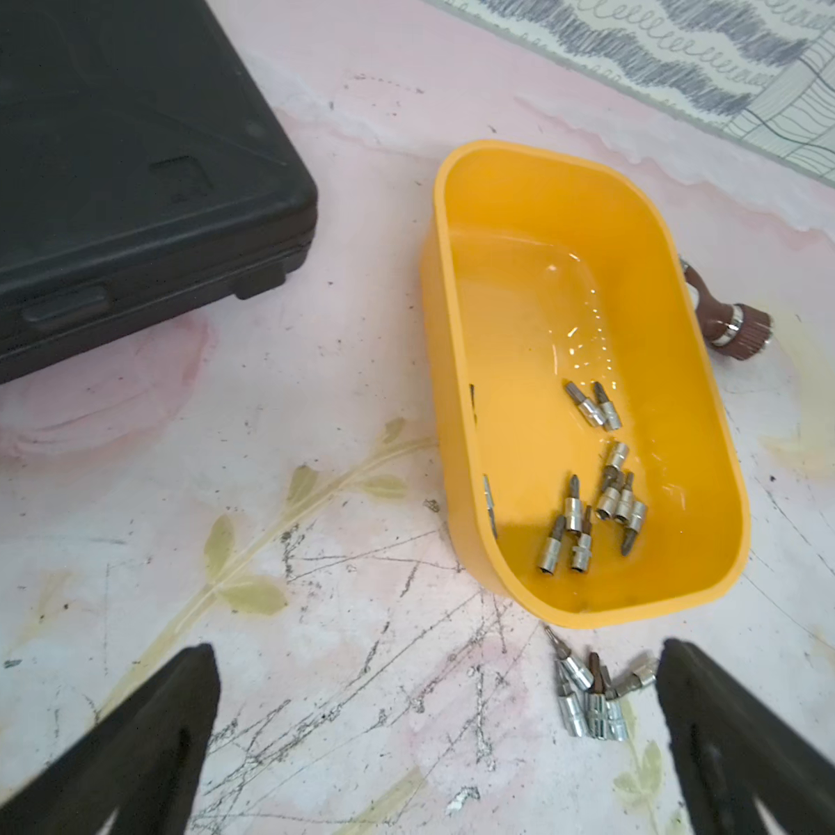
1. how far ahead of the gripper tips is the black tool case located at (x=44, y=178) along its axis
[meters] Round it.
0.13 m.
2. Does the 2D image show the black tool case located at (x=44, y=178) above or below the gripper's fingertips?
Above.
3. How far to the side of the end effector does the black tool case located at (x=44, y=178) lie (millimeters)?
148 mm left.
